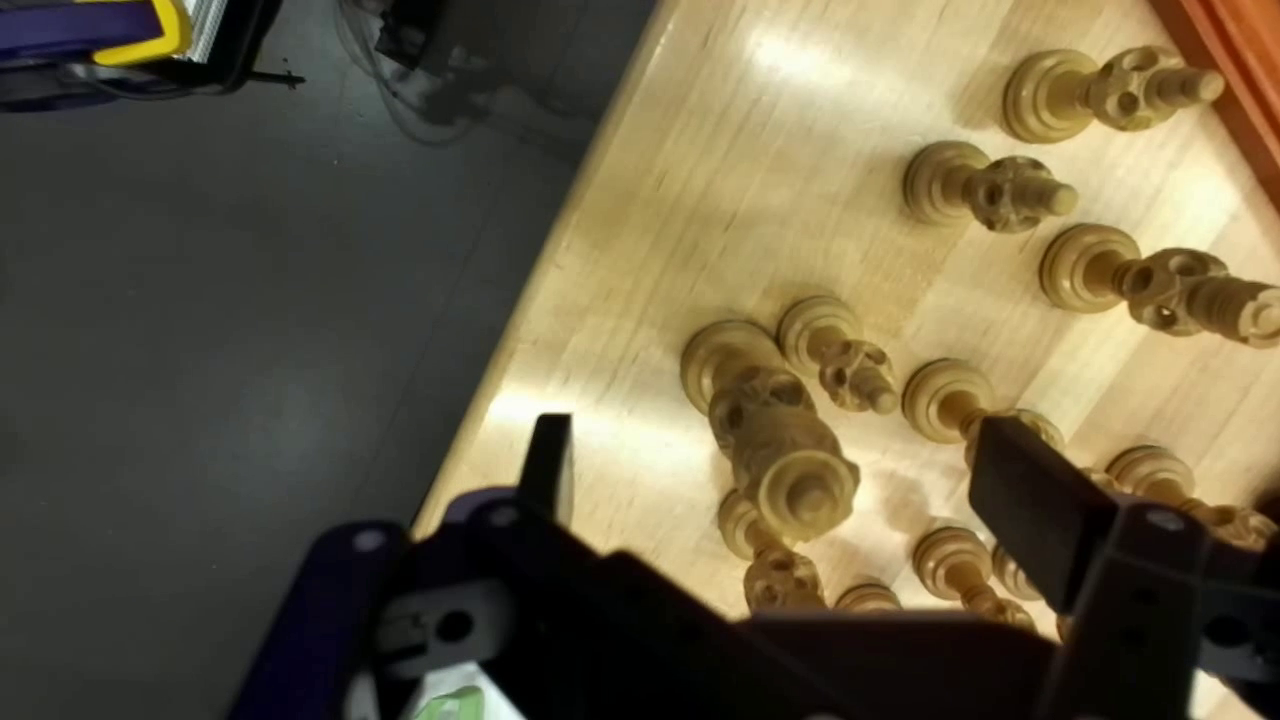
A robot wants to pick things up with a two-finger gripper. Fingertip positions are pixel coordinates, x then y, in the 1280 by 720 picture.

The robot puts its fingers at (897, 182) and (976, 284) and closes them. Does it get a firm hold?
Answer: No

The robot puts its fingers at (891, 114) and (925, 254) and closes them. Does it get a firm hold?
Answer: No

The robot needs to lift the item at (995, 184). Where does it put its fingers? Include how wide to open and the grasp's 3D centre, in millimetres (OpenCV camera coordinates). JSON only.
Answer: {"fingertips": [[893, 209], [1094, 175]], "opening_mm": 57, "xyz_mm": [100, -48, 209]}

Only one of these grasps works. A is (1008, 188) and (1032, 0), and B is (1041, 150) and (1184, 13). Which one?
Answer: B

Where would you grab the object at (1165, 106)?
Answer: [[1078, 150], [1154, 25]]

